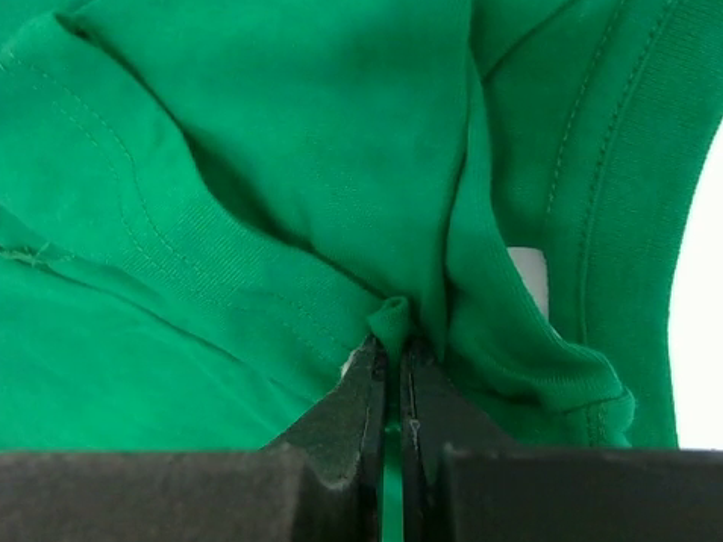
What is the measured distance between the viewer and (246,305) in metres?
0.156

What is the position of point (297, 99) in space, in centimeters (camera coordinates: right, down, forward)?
(-1.5, -4.0, 14.0)

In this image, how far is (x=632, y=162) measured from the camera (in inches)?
4.68

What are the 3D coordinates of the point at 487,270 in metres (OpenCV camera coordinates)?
(0.027, 0.000, 0.126)

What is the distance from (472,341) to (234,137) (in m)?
0.076

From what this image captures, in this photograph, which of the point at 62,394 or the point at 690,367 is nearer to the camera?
the point at 690,367

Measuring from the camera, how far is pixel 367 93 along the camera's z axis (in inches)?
5.21

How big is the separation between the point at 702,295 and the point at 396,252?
6.6 centimetres

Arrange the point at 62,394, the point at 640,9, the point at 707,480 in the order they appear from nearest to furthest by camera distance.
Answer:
the point at 707,480, the point at 640,9, the point at 62,394

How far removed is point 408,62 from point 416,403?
0.236 feet

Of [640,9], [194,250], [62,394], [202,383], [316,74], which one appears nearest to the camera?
[640,9]

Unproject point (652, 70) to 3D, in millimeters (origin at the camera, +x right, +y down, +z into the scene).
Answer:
(58, -40, 114)

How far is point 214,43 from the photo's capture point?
0.471ft

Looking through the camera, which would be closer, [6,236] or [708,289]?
[708,289]

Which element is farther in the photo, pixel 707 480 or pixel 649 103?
pixel 649 103

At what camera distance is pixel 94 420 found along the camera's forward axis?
216 mm

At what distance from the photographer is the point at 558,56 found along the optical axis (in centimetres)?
12.1

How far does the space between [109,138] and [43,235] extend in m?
0.039

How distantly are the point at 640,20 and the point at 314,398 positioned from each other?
0.117 meters

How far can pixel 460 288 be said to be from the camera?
132 mm

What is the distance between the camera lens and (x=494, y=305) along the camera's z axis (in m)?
0.127

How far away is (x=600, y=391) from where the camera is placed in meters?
0.121

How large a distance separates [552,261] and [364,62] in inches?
2.39
